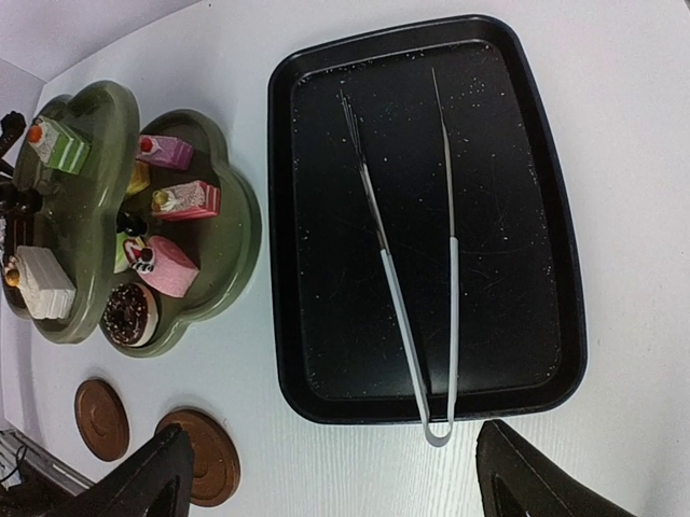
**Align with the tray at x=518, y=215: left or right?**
I'd say right.

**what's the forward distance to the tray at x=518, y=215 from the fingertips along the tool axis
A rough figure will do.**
196 millimetres ahead.

